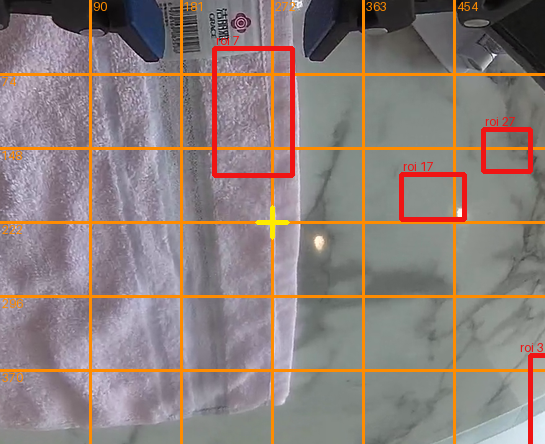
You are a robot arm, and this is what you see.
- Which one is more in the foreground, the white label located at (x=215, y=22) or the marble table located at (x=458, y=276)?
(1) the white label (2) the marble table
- 1
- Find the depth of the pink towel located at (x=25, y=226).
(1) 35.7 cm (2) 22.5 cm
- 2
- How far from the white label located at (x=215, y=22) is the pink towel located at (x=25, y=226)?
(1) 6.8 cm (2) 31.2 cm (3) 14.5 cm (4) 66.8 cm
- 3
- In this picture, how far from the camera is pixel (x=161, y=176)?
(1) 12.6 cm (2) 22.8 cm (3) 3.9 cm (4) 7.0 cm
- 2
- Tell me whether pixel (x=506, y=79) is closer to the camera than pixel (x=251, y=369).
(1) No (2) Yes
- 2
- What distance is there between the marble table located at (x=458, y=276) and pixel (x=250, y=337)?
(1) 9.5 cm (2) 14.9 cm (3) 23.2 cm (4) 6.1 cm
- 2
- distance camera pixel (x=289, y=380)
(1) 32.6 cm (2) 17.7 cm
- 1
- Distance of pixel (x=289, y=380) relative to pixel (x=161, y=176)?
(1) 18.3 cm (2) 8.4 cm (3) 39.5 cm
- 1
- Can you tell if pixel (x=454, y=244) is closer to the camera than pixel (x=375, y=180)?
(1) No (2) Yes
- 1
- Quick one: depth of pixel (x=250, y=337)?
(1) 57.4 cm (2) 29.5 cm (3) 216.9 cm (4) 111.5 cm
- 2
